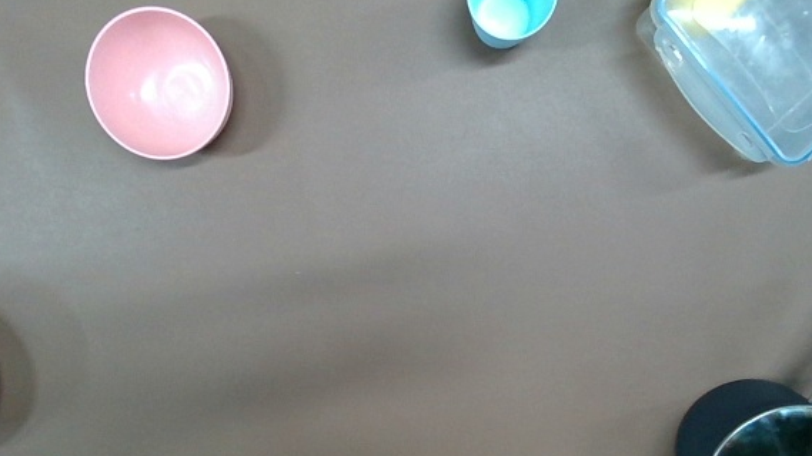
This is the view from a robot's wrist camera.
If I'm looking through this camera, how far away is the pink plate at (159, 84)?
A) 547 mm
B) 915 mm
A)
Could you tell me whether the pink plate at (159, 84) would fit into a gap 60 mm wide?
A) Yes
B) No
B)
